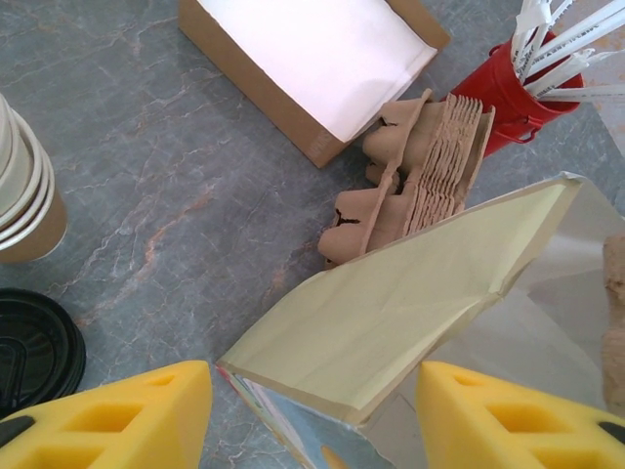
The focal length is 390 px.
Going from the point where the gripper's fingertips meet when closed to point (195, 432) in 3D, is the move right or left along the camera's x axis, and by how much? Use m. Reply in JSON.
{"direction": "left", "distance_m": 0.026}

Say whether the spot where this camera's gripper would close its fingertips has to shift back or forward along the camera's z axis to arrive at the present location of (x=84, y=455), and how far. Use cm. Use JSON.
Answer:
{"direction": "back", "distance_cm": 3.5}

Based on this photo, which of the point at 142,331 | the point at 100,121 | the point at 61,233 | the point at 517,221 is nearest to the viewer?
the point at 517,221

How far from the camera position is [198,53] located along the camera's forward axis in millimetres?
384

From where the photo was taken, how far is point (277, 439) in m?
0.322

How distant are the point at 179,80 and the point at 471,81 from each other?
0.301 m

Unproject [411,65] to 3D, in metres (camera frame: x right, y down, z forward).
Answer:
(0.116, -0.190, 0.428)

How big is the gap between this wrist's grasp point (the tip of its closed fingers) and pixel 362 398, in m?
0.014

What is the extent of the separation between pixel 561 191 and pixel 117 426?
0.465ft

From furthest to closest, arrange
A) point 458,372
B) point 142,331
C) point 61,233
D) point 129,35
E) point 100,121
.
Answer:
point 129,35 → point 100,121 → point 142,331 → point 61,233 → point 458,372

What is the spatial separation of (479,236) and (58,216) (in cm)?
26.6

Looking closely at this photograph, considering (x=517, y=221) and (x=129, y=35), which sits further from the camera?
(x=129, y=35)

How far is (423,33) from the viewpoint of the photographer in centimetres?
44.2

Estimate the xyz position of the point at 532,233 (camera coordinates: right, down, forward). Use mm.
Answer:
(70, -1, 118)

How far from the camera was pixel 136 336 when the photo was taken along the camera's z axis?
307 mm

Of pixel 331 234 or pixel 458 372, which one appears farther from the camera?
pixel 331 234

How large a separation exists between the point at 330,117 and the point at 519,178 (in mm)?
278

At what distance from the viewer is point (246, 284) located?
345 millimetres

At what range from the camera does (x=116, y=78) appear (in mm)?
352

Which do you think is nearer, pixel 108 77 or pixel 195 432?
pixel 195 432

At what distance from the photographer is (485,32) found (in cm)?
53.5

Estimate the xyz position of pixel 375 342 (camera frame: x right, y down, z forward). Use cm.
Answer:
(2.2, 3.5, 12.7)

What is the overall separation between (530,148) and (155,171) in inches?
18.38

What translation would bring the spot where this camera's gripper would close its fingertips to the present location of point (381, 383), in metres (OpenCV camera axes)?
(0.017, 0.002, 0.002)

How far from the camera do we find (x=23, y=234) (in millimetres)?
219

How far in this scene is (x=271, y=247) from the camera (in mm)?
361

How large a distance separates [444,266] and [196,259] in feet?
0.796
